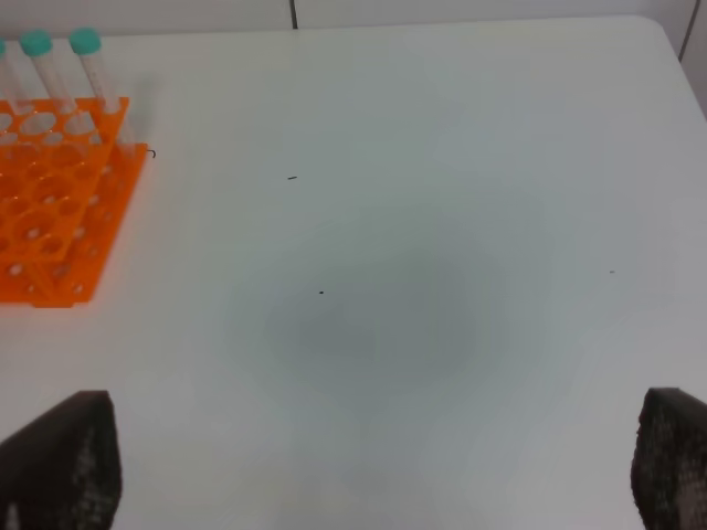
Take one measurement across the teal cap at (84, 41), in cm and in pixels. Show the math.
Actual span ≈ 2.0 cm
Edges: (70, 41), (99, 41)
Span in the image = 99 - 70 = 29 px
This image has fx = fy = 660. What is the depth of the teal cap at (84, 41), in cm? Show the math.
Depth = focal length · actual span / span in the image = 660 · 2.0 / 29 = 45.5 cm
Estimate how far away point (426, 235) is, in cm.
50.0
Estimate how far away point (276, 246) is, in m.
0.501
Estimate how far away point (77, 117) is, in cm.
52.3
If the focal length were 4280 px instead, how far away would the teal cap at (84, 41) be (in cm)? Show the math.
Depth = focal length · actual span / span in the image = 4280 · 2.0 / 29 = 295.2 cm
